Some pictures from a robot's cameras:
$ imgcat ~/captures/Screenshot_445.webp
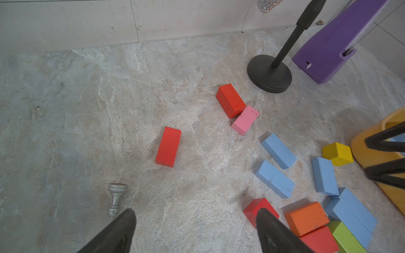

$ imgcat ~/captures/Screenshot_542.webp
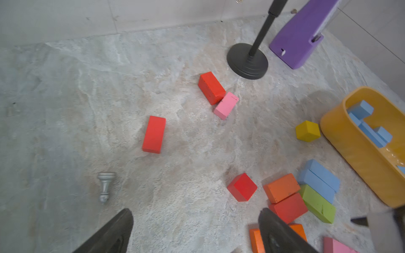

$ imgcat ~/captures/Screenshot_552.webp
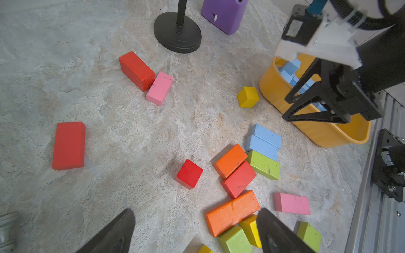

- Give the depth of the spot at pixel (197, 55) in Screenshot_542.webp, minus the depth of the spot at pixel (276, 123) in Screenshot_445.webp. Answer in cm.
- 5.8 centimeters
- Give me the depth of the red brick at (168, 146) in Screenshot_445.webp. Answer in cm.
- 22.7 centimeters
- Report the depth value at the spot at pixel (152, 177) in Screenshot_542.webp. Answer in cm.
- 22.3 centimeters
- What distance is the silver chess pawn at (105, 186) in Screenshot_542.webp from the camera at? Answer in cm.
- 19.7 centimeters
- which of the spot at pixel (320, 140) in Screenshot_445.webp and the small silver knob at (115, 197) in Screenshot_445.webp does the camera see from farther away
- The spot at pixel (320, 140) in Screenshot_445.webp
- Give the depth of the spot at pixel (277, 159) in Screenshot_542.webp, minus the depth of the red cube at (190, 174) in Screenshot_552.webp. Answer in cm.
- 7.8 centimeters
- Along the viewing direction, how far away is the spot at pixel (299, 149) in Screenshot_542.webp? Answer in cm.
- 29.3 centimeters
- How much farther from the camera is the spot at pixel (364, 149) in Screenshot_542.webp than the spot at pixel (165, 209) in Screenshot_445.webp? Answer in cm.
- 6.2 centimeters
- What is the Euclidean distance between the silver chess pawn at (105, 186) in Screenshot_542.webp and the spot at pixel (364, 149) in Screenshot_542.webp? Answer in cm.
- 44.6 centimeters
